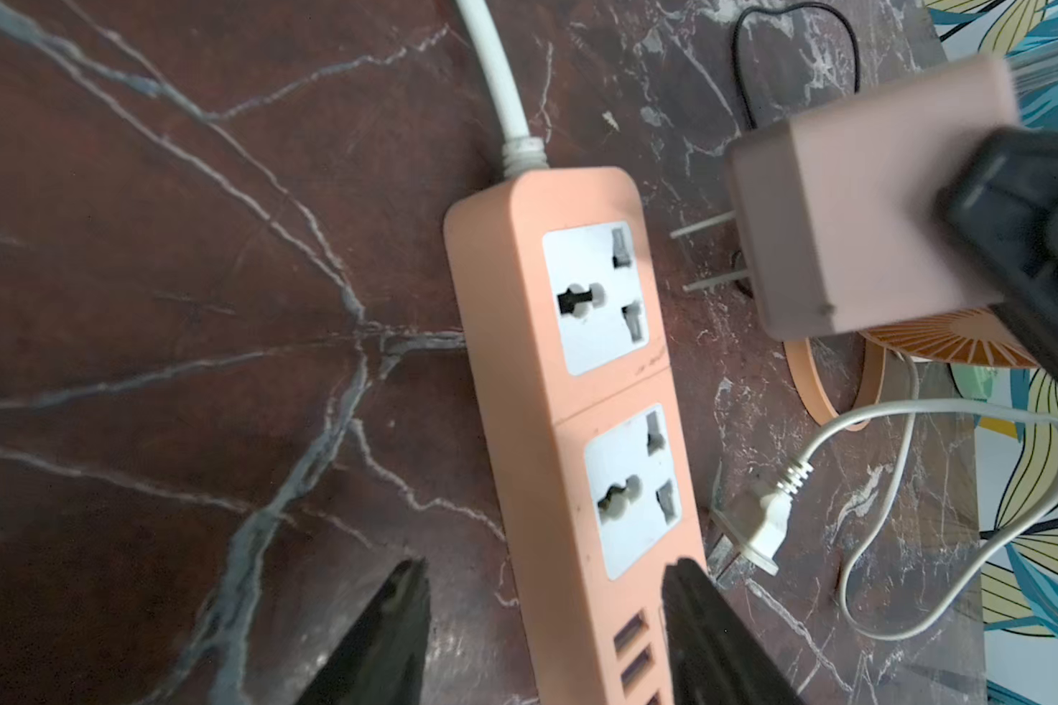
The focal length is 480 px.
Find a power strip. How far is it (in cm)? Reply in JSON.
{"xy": [553, 276], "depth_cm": 11.6}
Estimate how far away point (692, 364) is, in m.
0.205
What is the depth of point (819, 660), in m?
0.260
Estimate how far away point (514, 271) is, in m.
0.111
